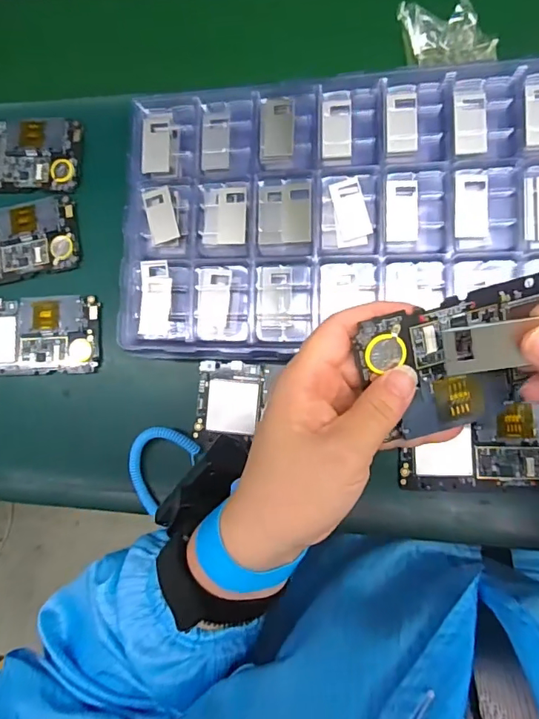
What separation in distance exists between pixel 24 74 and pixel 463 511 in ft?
2.019

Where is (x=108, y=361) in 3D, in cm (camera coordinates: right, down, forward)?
(-13.8, 0.0, 42.3)

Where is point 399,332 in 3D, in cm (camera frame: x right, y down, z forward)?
(6.3, -1.4, 22.9)

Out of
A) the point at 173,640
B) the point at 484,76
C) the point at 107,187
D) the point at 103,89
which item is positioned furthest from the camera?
the point at 103,89

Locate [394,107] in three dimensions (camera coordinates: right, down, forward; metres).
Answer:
(0.091, -0.183, 0.341)

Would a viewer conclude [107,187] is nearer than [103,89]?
Yes

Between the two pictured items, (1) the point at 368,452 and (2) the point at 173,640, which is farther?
(2) the point at 173,640

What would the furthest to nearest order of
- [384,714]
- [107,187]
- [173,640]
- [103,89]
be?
[103,89]
[107,187]
[173,640]
[384,714]

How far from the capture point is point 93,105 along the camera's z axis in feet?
1.409

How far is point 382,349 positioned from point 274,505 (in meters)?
0.087

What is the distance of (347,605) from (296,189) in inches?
10.86

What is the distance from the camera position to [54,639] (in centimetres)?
29.7

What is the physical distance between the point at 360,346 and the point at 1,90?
0.530 meters

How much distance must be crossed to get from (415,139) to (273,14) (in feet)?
1.261

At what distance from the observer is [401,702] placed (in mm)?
204

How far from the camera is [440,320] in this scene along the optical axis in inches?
9.00

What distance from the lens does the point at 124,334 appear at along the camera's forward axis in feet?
1.211

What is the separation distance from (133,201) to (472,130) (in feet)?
0.841

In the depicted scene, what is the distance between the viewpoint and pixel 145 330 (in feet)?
1.217

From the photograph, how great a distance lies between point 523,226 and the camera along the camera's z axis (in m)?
0.327

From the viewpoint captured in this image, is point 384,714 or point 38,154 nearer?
point 384,714

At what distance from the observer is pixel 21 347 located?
430 millimetres

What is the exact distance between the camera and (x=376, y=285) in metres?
0.340
